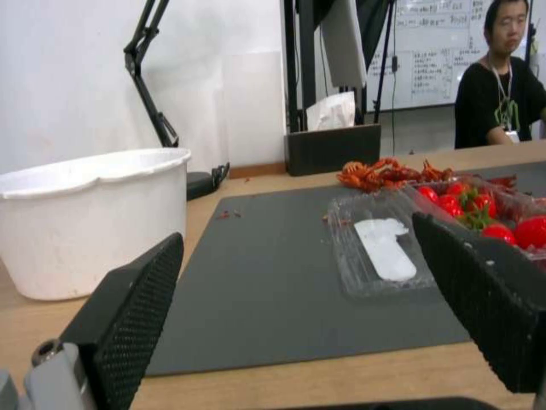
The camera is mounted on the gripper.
Which is nearer to us in this shot, the spot at pixel <352, 319> or the spot at pixel <476, 201>? Answer: The nearer one is the spot at pixel <352, 319>.
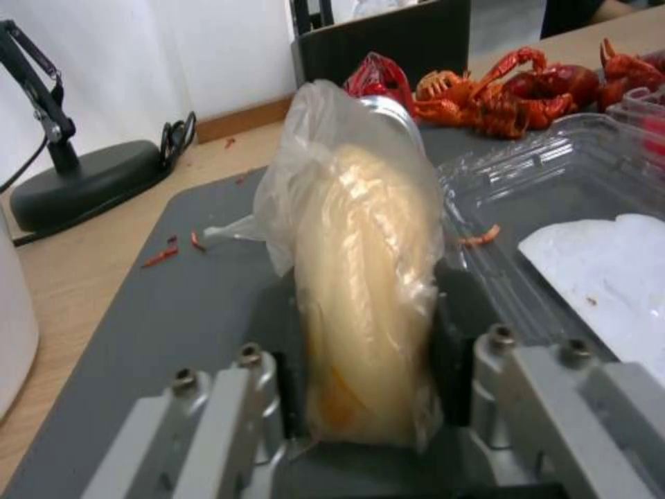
Which is nearer to us in this shot, the spot at pixel <424, 342> or the spot at pixel <20, 318>? Answer: The nearer one is the spot at pixel <424, 342>.
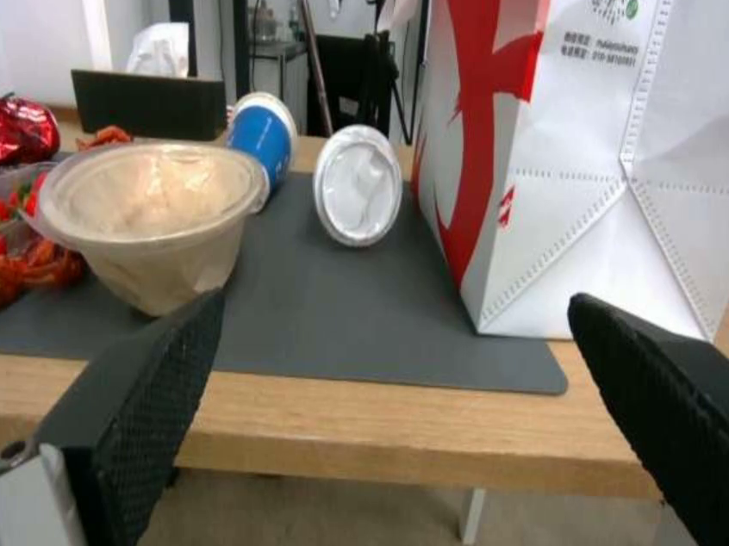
Which is nearer to us in this shot, the spot at pixel <108, 40> or the spot at pixel <594, 332>? Answer: The nearer one is the spot at pixel <594, 332>.
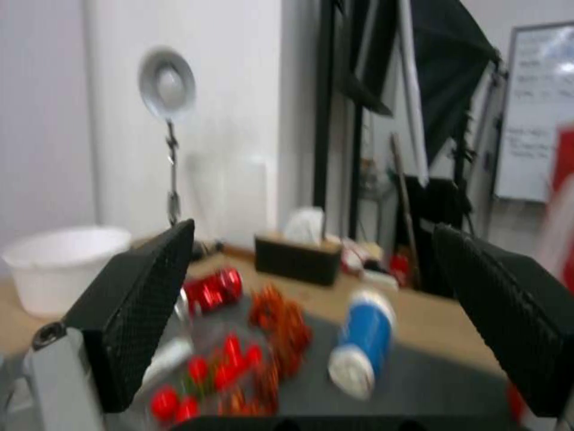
Which is nearer to us in this shot, the spot at pixel <433, 22> or the spot at pixel <559, 291>? Answer: The nearer one is the spot at pixel <559, 291>.
